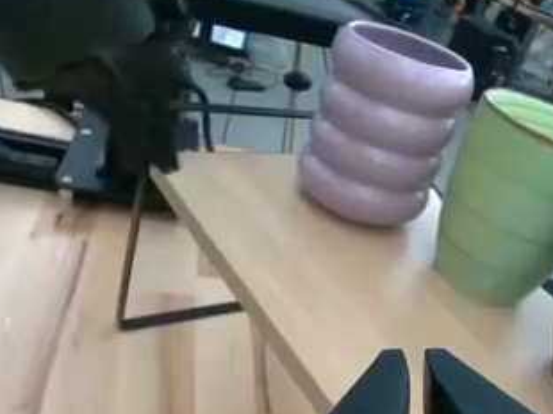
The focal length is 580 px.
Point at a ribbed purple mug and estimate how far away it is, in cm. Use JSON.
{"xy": [398, 88], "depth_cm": 33.1}
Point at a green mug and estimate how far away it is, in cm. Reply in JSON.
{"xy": [541, 163], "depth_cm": 27.5}
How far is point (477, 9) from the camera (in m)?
4.325
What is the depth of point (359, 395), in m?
0.084
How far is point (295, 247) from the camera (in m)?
0.323
